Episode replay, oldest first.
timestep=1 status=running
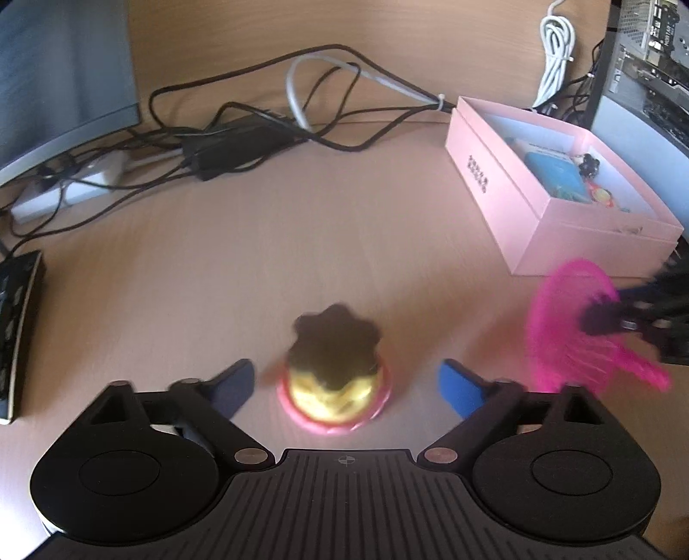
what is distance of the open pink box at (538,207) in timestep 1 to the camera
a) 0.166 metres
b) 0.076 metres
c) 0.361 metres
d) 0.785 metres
a)
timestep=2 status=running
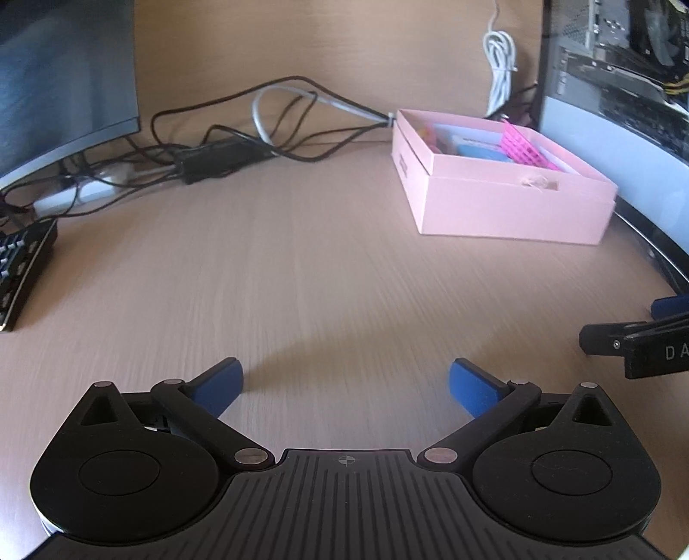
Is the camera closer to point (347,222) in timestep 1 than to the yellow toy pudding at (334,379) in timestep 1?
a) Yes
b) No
b)
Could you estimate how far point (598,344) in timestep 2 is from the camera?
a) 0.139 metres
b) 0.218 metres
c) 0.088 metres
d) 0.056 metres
a)
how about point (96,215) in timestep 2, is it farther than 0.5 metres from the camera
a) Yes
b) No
b)
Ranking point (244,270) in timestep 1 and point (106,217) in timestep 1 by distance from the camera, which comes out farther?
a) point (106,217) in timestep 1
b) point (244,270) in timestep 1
a)
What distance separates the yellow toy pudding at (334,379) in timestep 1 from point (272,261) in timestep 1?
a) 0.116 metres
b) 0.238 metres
a)
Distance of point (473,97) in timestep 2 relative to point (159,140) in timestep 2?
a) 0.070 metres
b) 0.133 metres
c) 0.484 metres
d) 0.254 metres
c)
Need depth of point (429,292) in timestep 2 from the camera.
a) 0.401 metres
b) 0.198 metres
b)
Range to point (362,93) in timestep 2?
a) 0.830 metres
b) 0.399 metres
b)
